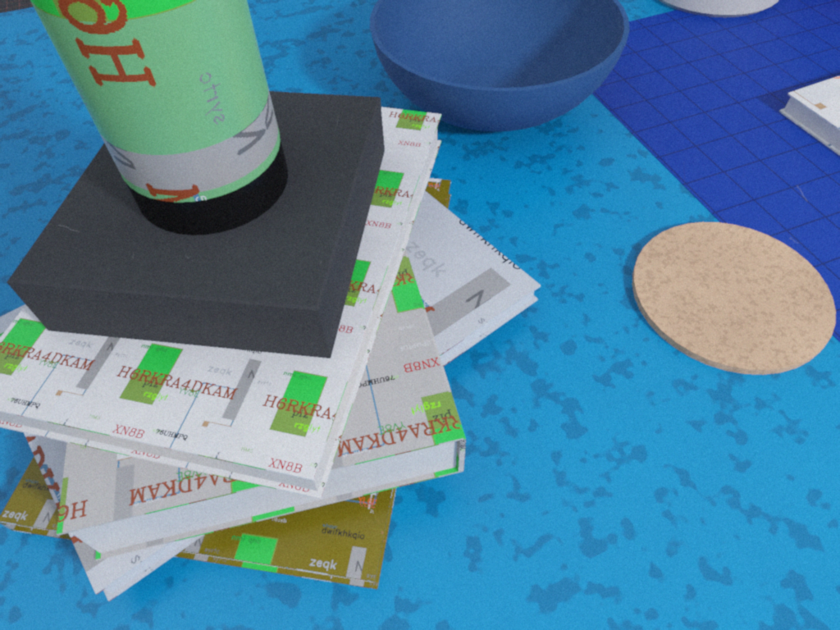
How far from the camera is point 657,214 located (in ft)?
1.132

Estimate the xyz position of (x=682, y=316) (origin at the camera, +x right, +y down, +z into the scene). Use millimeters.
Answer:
(126, 1, 296)

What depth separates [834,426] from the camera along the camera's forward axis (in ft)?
0.867

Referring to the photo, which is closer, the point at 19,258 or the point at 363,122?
the point at 363,122

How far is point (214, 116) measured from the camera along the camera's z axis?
0.585 feet

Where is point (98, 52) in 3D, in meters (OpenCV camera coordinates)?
(-0.082, -0.067, 0.157)

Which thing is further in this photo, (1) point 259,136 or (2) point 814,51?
(2) point 814,51

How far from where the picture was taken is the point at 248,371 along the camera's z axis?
0.209 m

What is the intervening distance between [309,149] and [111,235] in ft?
0.252

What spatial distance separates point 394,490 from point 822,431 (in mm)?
184

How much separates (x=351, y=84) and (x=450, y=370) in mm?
243

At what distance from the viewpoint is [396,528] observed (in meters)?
0.243

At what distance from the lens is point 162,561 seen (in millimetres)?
225

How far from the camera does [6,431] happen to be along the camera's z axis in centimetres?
27.3

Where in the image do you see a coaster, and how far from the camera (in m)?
(733, 298), 0.302 m

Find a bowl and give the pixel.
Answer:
(498, 56)

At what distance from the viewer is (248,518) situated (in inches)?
8.77

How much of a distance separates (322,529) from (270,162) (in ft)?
0.442
